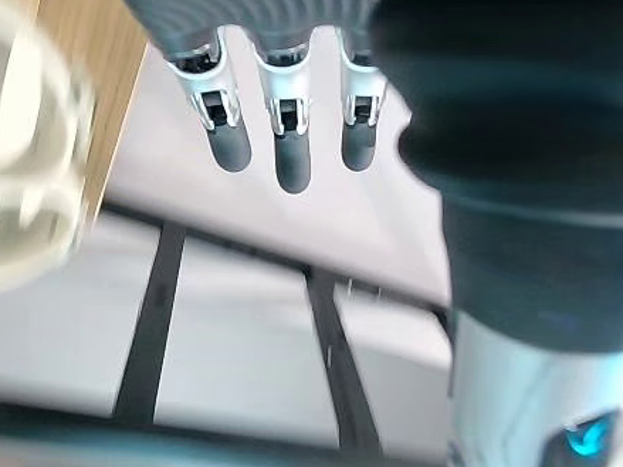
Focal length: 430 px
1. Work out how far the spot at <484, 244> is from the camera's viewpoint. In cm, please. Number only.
6.4
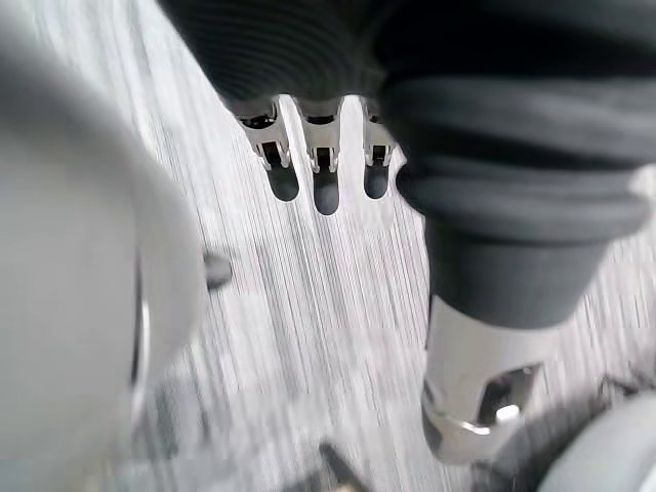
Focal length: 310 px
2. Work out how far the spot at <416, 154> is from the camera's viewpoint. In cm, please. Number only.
6.0
